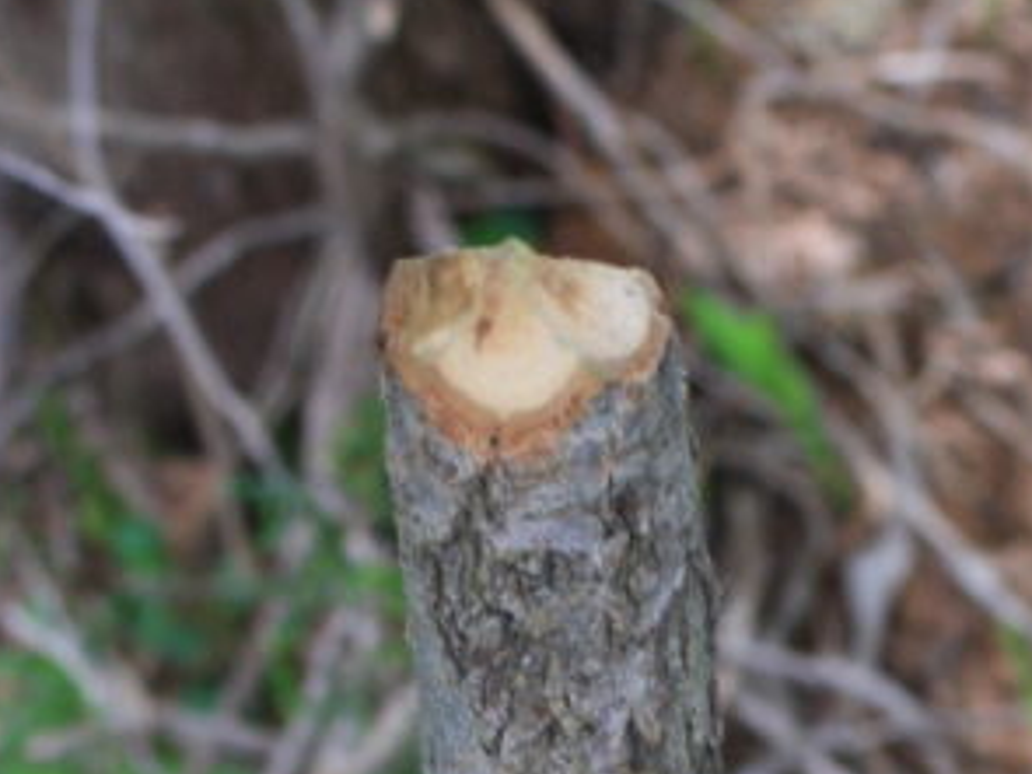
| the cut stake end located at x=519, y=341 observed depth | 54.4 centimeters |
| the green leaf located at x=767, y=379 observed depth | 112.4 centimeters |
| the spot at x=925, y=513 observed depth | 116.0 centimeters |
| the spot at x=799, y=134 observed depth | 121.9 centimeters |
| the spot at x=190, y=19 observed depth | 110.9 centimeters |
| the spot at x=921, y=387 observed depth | 118.4 centimeters |
